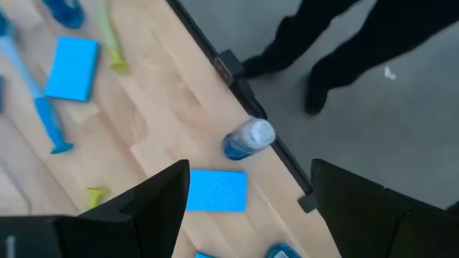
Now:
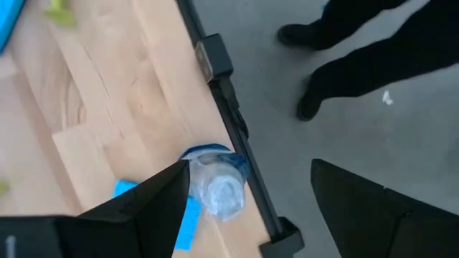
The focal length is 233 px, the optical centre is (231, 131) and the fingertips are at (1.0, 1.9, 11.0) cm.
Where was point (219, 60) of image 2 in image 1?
[234, 66]
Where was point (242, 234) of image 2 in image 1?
[282, 194]
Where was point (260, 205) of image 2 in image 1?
[290, 168]
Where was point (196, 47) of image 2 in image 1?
[214, 63]
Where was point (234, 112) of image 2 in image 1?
[252, 100]
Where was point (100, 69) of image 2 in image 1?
[151, 95]
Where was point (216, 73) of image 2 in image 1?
[234, 75]
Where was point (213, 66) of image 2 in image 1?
[230, 71]
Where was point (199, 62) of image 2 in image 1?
[218, 73]
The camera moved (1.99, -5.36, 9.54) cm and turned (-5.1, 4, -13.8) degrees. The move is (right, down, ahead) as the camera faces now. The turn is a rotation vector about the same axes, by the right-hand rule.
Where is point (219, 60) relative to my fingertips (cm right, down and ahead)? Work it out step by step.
In image 1: (234, 66)
Lens distortion: small
Corrected for the turn = (234, 66) rotated by (5.1, -4, 13.8) degrees = (236, 44)
Shift in x = 236 - 219 = 17 px
Pixels from centre = 236 - 231 = 5 px
Depth = (focal length * move right - pixels from centre * move ahead) / shift = (233 * 1.99 - 5 * 9.54) / 17 = (463.67 - 47.7) / 17 = 415.97 / 17 = 24.5 cm
Right of the camera = (x - centre x) * depth / focal length = (219 - 231) * 24.5 / 233 = -1.3 cm
Down from the camera = (y - centre y) * depth / focal length = (60 - 131) * 24.5 / 233 = -7.5 cm
Offset = (right, down, depth) - fingertips = (-1.3, -7.5, 24.5) - (1.0, 1.9, 11.0) = (-2.3, -9.4, 13.5) cm
If I closed now, would that point be between the fingertips? no
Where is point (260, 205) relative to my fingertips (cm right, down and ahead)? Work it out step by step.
In image 1: (290, 168)
Lens distortion: small
Corrected for the turn = (290, 168) rotated by (5.1, -4, 13.8) degrees = (265, 158)
Shift in y = 158 - 205 = -47 px
Pixels from centre = 158 - 131 = 27 px
Depth = (focal length * move down - pixels from centre * move ahead) / shift = (233 * (-5.36) - 27 * 9.54) / (-47) = (-1248.88 - 257.58) / (-47) = -1506.46 / (-47) = 32.1 cm
Right of the camera = (x - centre x) * depth / focal length = (260 - 231) * 32.1 / 233 = 4.0 cm
Down from the camera = (y - centre y) * depth / focal length = (205 - 131) * 32.1 / 233 = 10.2 cm
Offset = (right, down, depth) - fingertips = (4.0, 10.2, 32.1) - (1.0, 1.9, 11.0) = (3.0, 8.3, 21.1) cm
If I closed now, would that point be between the fingertips? no
